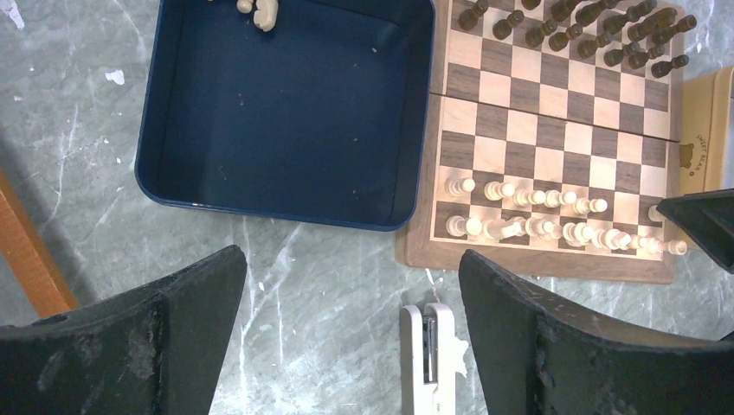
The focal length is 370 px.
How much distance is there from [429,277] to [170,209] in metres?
0.22

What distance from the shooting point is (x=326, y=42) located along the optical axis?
1.024 feet

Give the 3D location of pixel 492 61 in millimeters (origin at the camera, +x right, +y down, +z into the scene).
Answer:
(111, -130, 326)

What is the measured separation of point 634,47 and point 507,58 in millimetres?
118

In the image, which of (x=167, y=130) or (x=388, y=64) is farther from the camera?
(x=388, y=64)

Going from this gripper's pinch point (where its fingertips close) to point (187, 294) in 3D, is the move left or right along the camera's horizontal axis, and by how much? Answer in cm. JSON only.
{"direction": "left", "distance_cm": 4.3}

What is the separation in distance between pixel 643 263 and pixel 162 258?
432mm

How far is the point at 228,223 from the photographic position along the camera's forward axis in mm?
290

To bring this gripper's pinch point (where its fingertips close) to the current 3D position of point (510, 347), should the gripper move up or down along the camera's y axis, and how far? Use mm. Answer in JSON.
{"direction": "down", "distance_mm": 18}

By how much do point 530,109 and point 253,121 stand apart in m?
0.24

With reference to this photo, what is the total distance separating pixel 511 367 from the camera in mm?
94

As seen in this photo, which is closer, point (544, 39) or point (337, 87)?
point (337, 87)

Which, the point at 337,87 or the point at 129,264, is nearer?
the point at 129,264

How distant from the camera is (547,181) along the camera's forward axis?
336 mm

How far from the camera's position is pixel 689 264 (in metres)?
0.41

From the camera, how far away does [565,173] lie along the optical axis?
34.1 cm

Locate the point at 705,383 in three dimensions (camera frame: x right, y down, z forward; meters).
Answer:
(0.041, 0.021, 0.044)

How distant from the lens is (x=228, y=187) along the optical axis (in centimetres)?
28.9

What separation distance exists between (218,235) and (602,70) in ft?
1.25

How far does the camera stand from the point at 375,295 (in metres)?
0.32

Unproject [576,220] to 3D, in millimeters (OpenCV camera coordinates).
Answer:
(195, 10, 344)

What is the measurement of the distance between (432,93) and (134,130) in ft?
0.76

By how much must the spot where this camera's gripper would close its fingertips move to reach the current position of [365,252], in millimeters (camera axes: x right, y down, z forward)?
(6, 18, 168)

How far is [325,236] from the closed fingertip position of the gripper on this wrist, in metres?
0.16

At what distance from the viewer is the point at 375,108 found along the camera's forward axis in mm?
320
